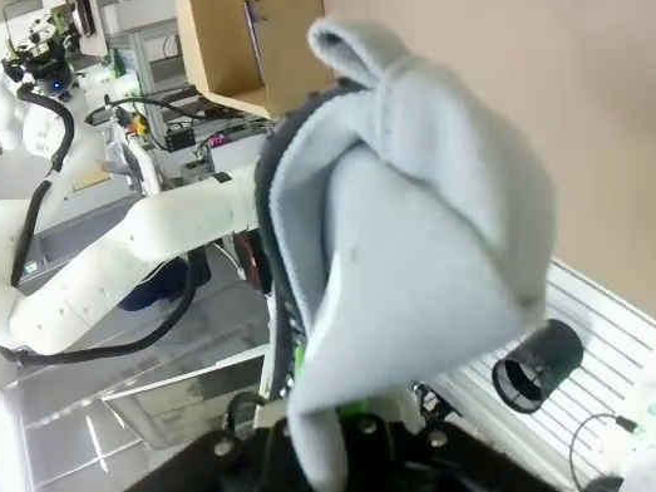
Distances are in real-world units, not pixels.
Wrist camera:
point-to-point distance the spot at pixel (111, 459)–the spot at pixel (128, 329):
1.29 meters
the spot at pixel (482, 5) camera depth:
0.29 meters
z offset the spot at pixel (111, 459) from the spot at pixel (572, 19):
2.51 meters
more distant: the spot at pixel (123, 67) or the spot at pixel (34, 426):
the spot at pixel (34, 426)
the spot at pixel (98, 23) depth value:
1.62 meters
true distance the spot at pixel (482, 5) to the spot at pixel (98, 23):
1.91 meters
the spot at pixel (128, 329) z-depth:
3.73 meters
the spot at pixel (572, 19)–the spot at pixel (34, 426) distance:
3.91 meters
